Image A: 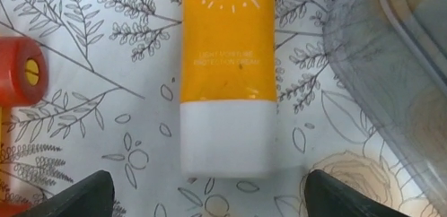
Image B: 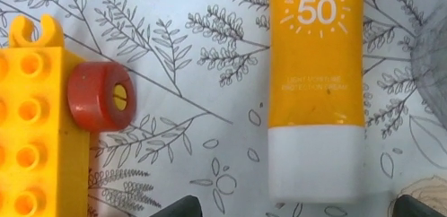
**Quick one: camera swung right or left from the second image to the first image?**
right

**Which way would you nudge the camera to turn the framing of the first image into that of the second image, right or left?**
left

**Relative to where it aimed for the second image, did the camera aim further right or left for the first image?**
right

